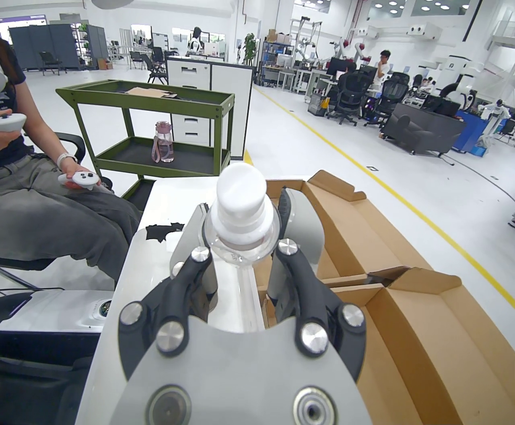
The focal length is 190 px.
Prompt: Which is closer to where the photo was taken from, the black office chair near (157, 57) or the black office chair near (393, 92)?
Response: the black office chair near (393, 92)

